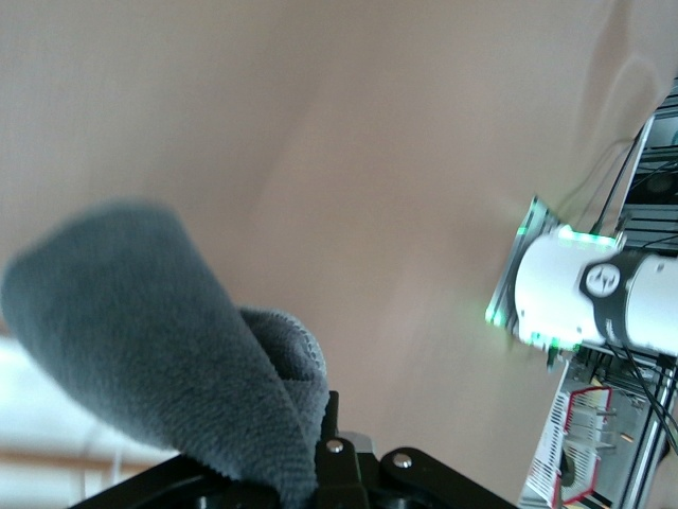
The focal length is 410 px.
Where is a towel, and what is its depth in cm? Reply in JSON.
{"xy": [158, 339], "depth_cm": 12.3}
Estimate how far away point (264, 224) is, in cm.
37.2
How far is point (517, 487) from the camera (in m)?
0.670
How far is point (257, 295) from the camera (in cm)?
37.7
